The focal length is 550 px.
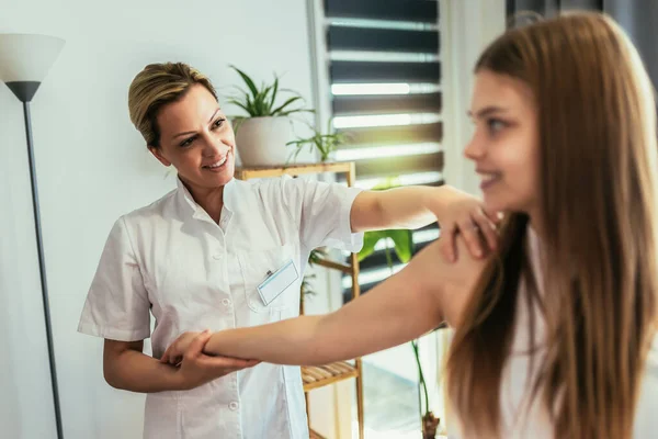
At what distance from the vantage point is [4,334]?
2021 millimetres

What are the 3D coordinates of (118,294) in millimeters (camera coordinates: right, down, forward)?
(-520, 186, 1354)

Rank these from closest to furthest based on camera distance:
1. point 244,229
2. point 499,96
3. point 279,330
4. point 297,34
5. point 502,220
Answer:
point 499,96
point 502,220
point 279,330
point 244,229
point 297,34

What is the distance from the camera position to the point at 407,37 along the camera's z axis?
114 inches

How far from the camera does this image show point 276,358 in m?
1.11

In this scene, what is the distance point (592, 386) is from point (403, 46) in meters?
2.39

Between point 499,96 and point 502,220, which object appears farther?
point 502,220

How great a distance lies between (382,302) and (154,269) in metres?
0.62

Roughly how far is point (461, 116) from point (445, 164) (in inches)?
11.0

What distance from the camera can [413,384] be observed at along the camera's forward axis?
3.25m

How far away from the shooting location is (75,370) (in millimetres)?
2150

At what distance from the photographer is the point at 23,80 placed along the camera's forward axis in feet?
5.99

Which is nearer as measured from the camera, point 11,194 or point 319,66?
point 11,194

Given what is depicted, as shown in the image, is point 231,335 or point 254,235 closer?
point 231,335

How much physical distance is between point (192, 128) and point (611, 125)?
36.4 inches

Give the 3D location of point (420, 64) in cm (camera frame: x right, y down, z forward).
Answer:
(50, -84, 297)

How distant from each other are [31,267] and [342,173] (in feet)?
4.62

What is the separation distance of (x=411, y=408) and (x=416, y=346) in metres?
0.94

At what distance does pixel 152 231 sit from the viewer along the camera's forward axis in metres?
1.39

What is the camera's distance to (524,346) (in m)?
0.87

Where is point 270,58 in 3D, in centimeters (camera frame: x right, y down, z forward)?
(-27, -73, 248)

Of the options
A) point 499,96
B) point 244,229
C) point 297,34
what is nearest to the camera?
point 499,96

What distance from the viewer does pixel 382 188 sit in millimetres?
2396
